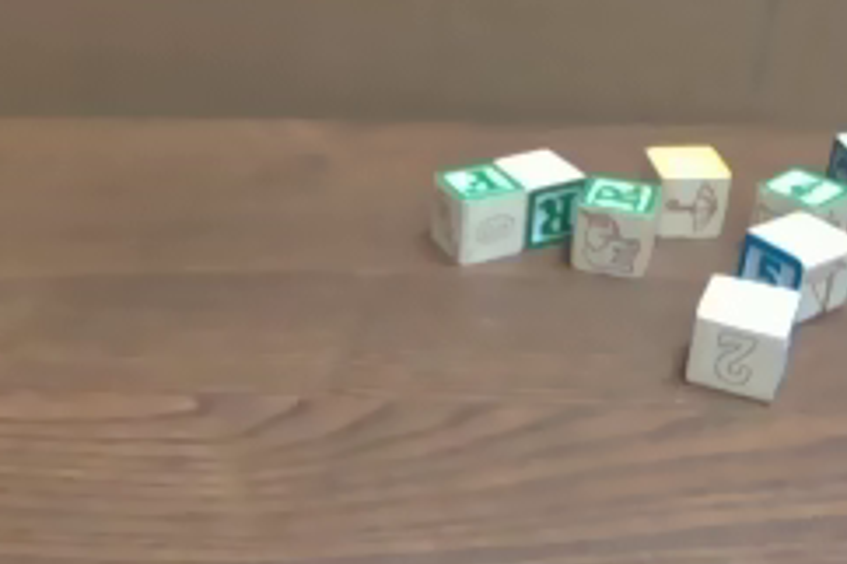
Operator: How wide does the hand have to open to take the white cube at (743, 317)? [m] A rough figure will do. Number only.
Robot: 0.03
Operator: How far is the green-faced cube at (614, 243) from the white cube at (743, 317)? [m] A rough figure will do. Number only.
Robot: 0.09
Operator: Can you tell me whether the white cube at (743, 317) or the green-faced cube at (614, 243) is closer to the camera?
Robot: white cube
